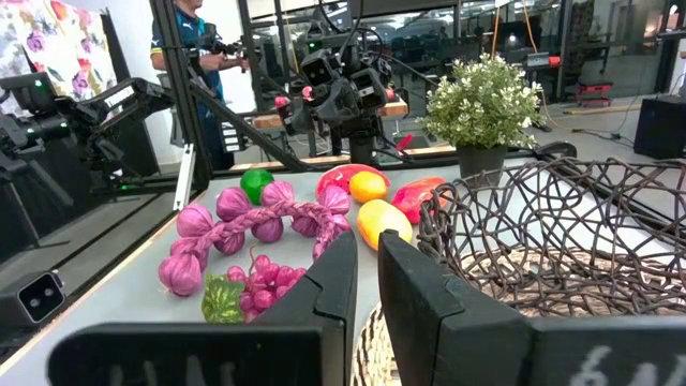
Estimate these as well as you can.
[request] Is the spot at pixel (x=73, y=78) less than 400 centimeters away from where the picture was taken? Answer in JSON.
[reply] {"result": true}
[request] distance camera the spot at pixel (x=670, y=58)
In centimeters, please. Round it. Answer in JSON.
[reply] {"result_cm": 377}
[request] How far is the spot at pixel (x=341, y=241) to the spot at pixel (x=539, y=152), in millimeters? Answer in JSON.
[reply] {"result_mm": 739}
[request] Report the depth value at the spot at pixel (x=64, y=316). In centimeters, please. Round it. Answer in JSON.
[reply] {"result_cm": 40}
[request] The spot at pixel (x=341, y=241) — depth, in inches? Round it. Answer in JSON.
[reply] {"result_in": 4}
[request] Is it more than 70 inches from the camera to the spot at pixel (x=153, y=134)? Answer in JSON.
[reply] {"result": true}
